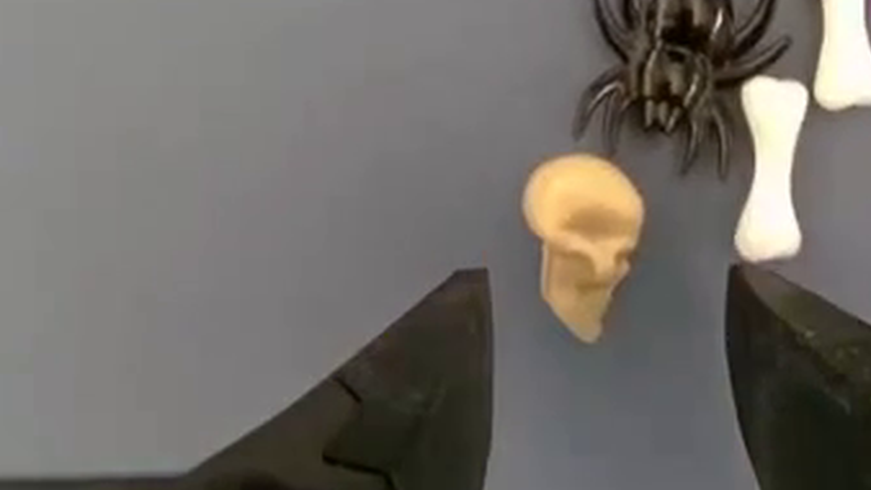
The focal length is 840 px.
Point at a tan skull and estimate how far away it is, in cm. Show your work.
Position in the image: (581, 238)
Edge pixels: (569, 153), (607, 314)
Apparent span = √((607 - 569)² + (314 - 153)²) = 165 px
Physical span ≈ 2.2 cm
Depth = focal length × physical span / apparent span = 840 × 2.2 / 165 = 11.2 cm
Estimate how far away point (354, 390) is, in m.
0.072
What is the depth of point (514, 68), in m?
0.119
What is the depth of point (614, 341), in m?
0.119
